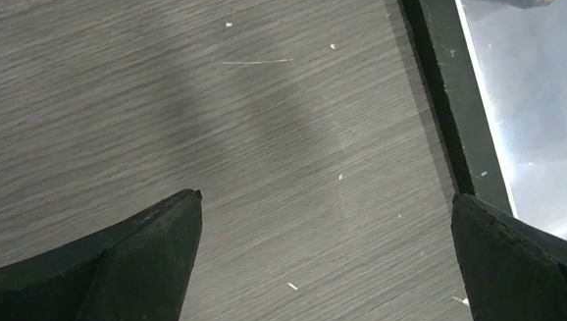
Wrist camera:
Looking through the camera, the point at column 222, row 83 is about 0.224 metres away.
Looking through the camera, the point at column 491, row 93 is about 0.243 metres away.
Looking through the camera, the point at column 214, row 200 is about 0.233 metres away.
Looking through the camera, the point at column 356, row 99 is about 0.235 metres away.
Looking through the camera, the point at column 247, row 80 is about 0.225 metres away.
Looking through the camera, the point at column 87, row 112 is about 0.217 metres away.
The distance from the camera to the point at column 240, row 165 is 0.232 metres.
